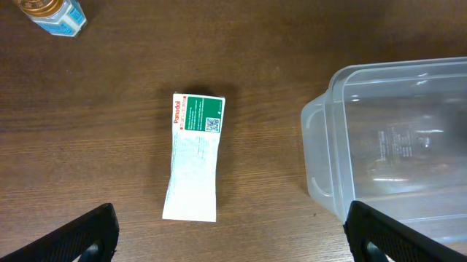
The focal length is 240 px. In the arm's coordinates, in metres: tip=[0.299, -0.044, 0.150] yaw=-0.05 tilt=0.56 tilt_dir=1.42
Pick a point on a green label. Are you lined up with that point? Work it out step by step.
Green label: at (203, 108)
Spot straight below the gripper: (223, 177)
Offset right in the image ≈ -0.021 m
Offset up in the image ≈ 0.069 m
Image right, in the arm's axes = (cos(yaw), sin(yaw)) = (cos(-0.05), sin(-0.05)) = (0.999, -0.050)
Image up, in the arm's axes = (-sin(yaw), cos(yaw)) = (0.050, 0.999)
Move = offset right * image right + offset up * image up = -0.021 * (0.999, -0.050) + 0.069 * (0.050, 0.999) = (-0.018, 0.070) m
Goal = tip + move = (0.299, -0.044) + (-0.018, 0.070) = (0.281, 0.026) m
Distance to move = sqrt((-0.018)^2 + 0.070^2) = 0.072 m
Lined up (within 0.02 m)? 0.072 >= 0.02, so no
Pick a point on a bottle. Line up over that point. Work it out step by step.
Bottle: at (57, 14)
Spot straight below the gripper: (223, 177)
Offset right in the image ≈ -0.158 m
Offset up in the image ≈ 0.151 m
Image right, in the arm's axes = (cos(yaw), sin(yaw)) = (cos(-0.05), sin(-0.05)) = (0.999, -0.050)
Image up, in the arm's axes = (-sin(yaw), cos(yaw)) = (0.050, 0.999)
Move = offset right * image right + offset up * image up = -0.158 * (0.999, -0.050) + 0.151 * (0.050, 0.999) = (-0.150, 0.159) m
Goal = tip + move = (0.299, -0.044) + (-0.150, 0.159) = (0.149, 0.115) m
Distance to move = sqrt((-0.150)^2 + 0.159^2) = 0.219 m
Lined up already (within 0.02 m)? 0.219 >= 0.02, so no
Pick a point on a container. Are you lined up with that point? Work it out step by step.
Container: at (384, 122)
Spot straight below the gripper: (223, 177)
Offset right in the image ≈ 0.187 m
Offset up in the image ≈ 0.063 m
Image right, in the arm's axes = (cos(yaw), sin(yaw)) = (cos(-0.05), sin(-0.05)) = (0.999, -0.050)
Image up, in the arm's axes = (-sin(yaw), cos(yaw)) = (0.050, 0.999)
Move = offset right * image right + offset up * image up = 0.187 * (0.999, -0.050) + 0.063 * (0.050, 0.999) = (0.190, 0.054) m
Goal = tip + move = (0.299, -0.044) + (0.190, 0.054) = (0.489, 0.010) m
Distance to move = sqrt(0.190^2 + 0.054^2) = 0.198 m
Lined up (within 0.02 m)? 0.198 >= 0.02, so no
